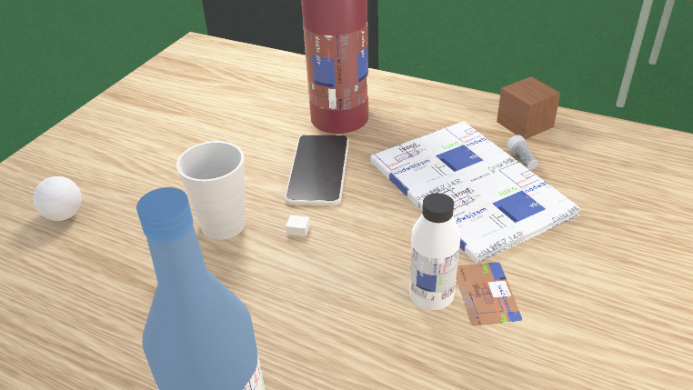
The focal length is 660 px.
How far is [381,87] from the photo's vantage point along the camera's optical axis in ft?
3.50

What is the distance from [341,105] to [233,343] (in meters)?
0.56

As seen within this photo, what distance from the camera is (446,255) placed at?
2.145ft

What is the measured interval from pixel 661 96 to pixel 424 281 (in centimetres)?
215.8

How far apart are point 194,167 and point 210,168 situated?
0.02 m

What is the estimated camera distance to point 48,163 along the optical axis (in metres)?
0.94

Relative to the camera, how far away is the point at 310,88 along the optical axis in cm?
94.7

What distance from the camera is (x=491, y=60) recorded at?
275.1 centimetres

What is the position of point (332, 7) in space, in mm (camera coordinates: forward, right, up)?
(846, -18, 239)

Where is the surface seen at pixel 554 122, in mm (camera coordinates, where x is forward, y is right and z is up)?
(956, 297, 104)

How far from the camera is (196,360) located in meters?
0.42

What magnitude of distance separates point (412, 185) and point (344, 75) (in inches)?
7.24

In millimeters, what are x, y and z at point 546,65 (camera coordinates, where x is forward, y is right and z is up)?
(2705, 807, 526)

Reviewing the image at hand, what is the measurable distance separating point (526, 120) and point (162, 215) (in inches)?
26.04

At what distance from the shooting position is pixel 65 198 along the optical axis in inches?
31.72

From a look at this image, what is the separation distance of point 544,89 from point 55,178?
2.177 feet

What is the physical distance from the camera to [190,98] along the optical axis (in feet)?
3.48

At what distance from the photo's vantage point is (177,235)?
38.2cm
